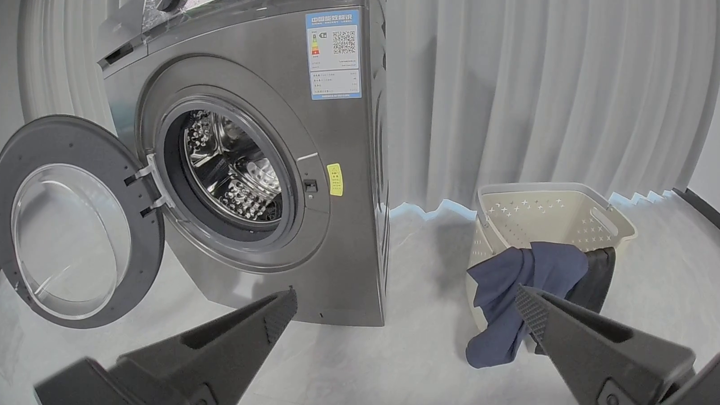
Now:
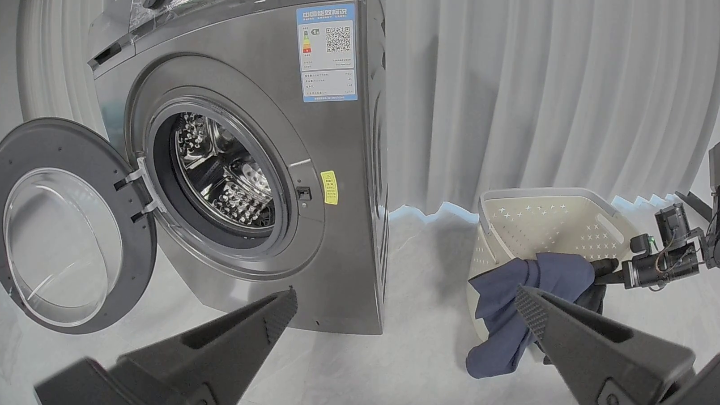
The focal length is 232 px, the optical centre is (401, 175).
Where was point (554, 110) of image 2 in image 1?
[550, 108]
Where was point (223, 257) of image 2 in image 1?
[230, 250]
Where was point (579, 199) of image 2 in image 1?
[575, 194]
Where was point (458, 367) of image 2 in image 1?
[459, 357]
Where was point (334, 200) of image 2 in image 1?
[339, 192]
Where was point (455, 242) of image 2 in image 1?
[454, 238]
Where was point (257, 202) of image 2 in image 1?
[261, 199]
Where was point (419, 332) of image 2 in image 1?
[420, 324]
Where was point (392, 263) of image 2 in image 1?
[393, 258]
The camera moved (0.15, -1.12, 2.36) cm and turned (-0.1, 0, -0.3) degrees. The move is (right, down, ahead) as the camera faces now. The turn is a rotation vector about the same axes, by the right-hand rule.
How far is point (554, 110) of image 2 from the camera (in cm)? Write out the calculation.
Match in image 1: (550, 108)
Lens distortion: too large to triangulate
Depth by eye ≈ 81.6 cm
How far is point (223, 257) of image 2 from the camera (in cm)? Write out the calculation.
Match in image 1: (230, 250)
Lens distortion: too large to triangulate
Depth by eye ≈ 42.1 cm
